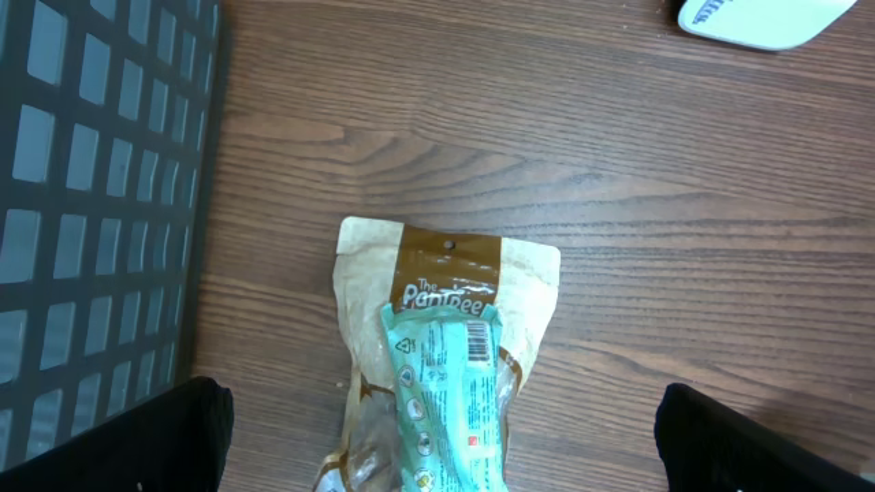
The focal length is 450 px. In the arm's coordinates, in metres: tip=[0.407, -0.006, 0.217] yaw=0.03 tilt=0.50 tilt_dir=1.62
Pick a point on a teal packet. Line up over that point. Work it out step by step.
Teal packet: pixel (442, 339)
Spot straight below the gripper: (439, 313)
Offset right in the picture ≈ 0.003 m
Offset up in the picture ≈ -0.014 m
Picture right, in the arm's axes = (cos(yaw), sin(yaw)) = (cos(0.03), sin(0.03)) = (1.000, 0.030)
Picture up, in the arm's axes = (-sin(yaw), cos(yaw)) = (-0.030, 1.000)
Move = offset right · picture right + offset up · picture up = 0.003 · (1.000, 0.030) + (-0.014) · (-0.030, 1.000) = (0.003, -0.014) m
Target = tip + move = (0.407, -0.006) + (0.003, -0.014) = (0.410, -0.020) m
Distance to move = √(0.003² + (-0.014)²) = 0.014 m
Lined up before the move (within 0.02 m)? 0.014 < 0.02, so yes
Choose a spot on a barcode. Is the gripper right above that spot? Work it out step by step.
Barcode: pixel (479, 327)
Spot straight below the gripper: (439, 313)
Offset right in the picture ≈ 0.025 m
Offset up in the picture ≈ -0.008 m
Picture right, in the arm's axes = (cos(yaw), sin(yaw)) = (cos(0.03), sin(0.03)) = (1.000, 0.030)
Picture up, in the arm's axes = (-sin(yaw), cos(yaw)) = (-0.030, 1.000)
Move = offset right · picture right + offset up · picture up = 0.025 · (1.000, 0.030) + (-0.008) · (-0.030, 1.000) = (0.025, -0.007) m
Target = tip + move = (0.407, -0.006) + (0.025, -0.007) = (0.432, -0.013) m
Distance to move = √(0.025² + (-0.007)²) = 0.026 m
Lined up (within 0.02 m)? 0.026 ≥ 0.02, so no
